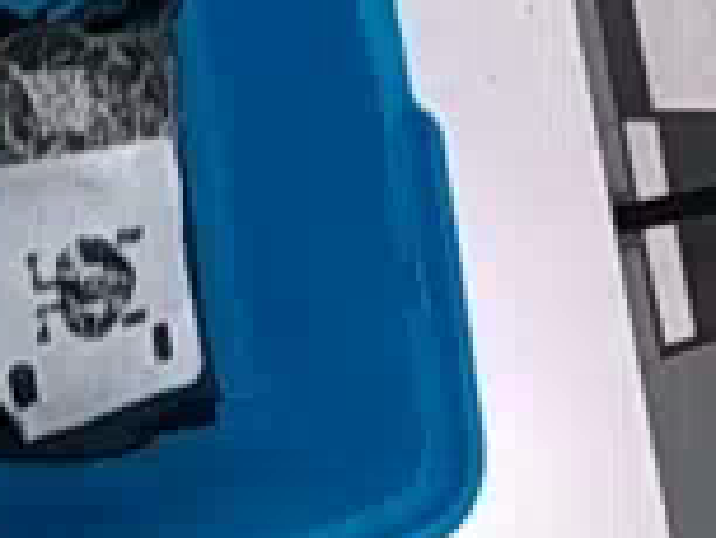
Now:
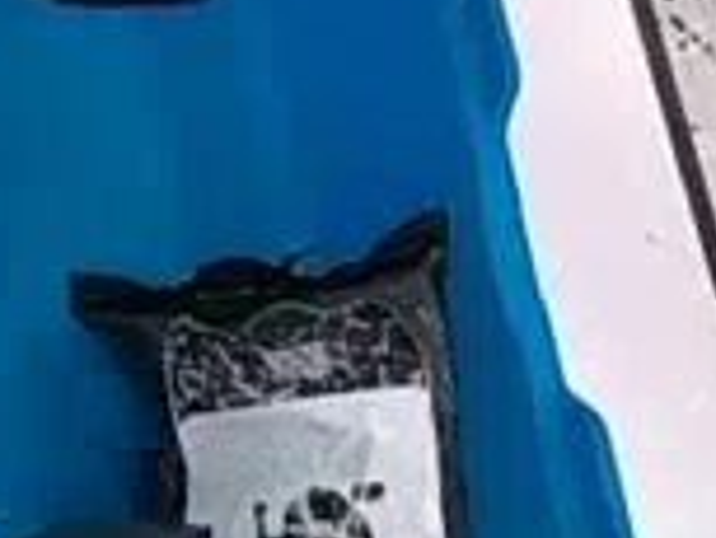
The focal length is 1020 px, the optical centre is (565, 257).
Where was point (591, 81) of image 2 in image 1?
out of view
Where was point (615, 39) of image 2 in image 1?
out of view
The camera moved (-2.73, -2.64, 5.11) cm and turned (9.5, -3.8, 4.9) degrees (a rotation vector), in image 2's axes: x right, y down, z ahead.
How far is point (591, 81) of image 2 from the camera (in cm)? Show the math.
Match in image 1: out of view, so can't triangulate
Depth ≈ 42.9 cm
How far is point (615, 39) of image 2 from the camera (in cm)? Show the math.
Match in image 1: out of view, so can't triangulate
Depth ≈ 45.2 cm
